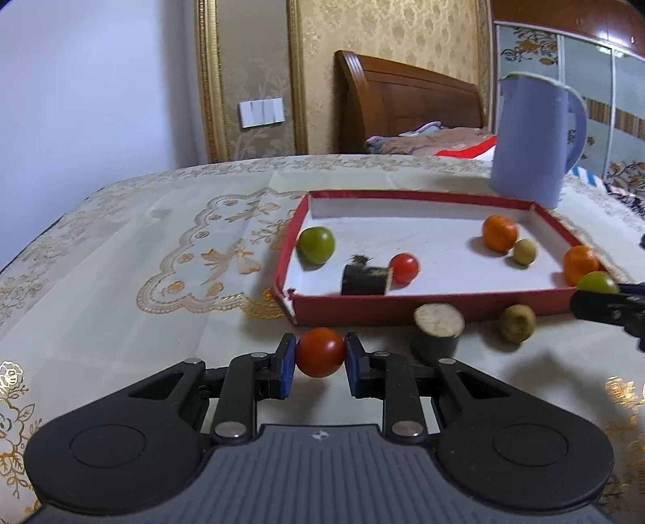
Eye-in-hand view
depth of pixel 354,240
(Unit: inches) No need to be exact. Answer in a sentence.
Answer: Pixel 354,240 has a depth from the camera of 13in.
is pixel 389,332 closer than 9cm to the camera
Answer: No.
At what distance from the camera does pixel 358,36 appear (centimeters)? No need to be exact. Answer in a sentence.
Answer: Along the camera's viewing axis, pixel 358,36 is 110cm out.
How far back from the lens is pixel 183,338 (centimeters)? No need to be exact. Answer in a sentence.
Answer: Seen from the camera, pixel 183,338 lies at a depth of 21cm.
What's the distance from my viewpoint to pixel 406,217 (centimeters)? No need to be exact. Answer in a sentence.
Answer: Pixel 406,217 appears at a camera distance of 36cm.
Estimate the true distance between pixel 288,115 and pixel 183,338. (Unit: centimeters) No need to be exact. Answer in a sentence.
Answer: Measured point to point, pixel 288,115 and pixel 183,338 are 100cm apart.
